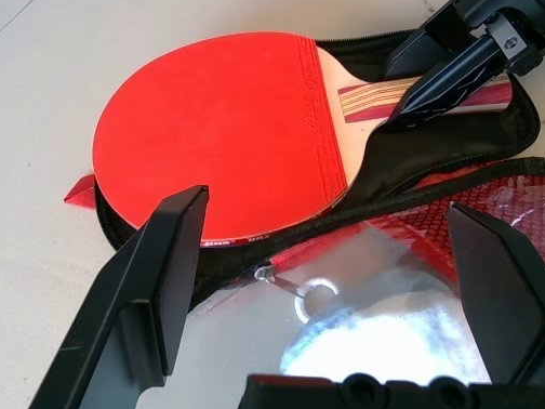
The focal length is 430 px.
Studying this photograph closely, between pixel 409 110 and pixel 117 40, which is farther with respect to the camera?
pixel 117 40

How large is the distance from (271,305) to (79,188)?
0.514ft

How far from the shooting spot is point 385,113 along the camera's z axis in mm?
264

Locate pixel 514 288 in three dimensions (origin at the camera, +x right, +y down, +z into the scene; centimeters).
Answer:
(5.1, 1.8, 8.7)

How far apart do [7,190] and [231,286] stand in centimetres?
18.9

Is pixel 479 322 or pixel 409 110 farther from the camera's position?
pixel 409 110

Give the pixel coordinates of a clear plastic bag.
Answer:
(377,294)

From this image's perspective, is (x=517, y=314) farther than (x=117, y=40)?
No

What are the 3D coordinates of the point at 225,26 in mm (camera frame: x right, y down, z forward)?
(-37, -143, 338)

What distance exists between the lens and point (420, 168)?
0.25 m

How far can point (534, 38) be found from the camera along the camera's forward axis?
220 mm

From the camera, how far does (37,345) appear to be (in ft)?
0.82

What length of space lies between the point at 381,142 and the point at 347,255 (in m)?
0.08

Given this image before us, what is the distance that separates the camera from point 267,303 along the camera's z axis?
23.7 cm

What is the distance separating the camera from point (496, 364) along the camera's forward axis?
0.09m

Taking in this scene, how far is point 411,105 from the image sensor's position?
0.824ft

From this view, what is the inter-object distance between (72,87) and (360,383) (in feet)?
1.15

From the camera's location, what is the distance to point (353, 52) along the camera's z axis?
0.30m
